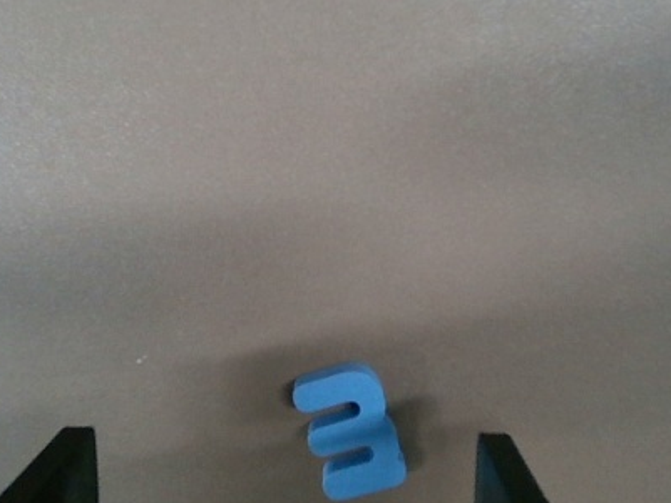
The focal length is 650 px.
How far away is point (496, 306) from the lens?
0.180 meters

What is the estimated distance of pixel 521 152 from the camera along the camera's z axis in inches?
6.75

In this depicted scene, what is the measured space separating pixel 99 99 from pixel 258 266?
6.2 centimetres

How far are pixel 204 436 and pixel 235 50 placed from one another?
0.360 feet

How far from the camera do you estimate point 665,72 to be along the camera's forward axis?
0.166 metres

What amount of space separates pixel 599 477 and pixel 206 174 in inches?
5.57

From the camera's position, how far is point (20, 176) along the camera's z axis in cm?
17.6

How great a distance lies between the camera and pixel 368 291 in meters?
0.181

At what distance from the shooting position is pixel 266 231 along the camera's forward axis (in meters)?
0.178

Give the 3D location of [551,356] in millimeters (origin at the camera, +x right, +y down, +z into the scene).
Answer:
(60, 29, 183)

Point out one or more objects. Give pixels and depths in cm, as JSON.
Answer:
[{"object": "blue comb-shaped lowercase letter", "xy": [355, 433], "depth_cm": 18.2}]

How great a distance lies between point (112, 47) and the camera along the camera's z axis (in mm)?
168

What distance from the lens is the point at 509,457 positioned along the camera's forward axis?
13.9 centimetres

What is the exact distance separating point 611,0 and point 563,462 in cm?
12.8

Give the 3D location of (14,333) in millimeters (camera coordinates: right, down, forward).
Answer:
(-92, 23, 185)
